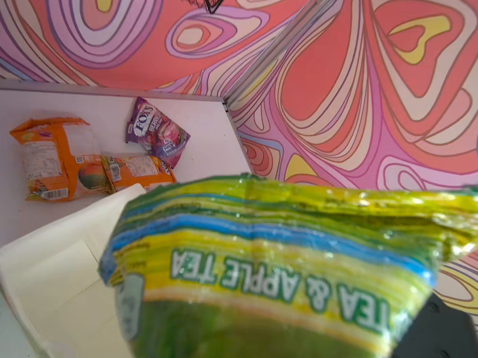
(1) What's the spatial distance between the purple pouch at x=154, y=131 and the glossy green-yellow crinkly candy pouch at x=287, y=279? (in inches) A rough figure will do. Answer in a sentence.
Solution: The vector from the purple pouch at x=154, y=131 to the glossy green-yellow crinkly candy pouch at x=287, y=279 has a length of 23in.
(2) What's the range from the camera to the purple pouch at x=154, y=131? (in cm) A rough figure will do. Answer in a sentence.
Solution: The camera sees the purple pouch at x=154, y=131 at a depth of 57cm.
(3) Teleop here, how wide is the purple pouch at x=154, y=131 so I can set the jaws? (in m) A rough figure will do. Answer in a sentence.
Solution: Side to side, the width of the purple pouch at x=154, y=131 is about 0.09m.
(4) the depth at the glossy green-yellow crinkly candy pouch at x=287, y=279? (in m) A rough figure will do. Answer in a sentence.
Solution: The depth of the glossy green-yellow crinkly candy pouch at x=287, y=279 is 0.06m.
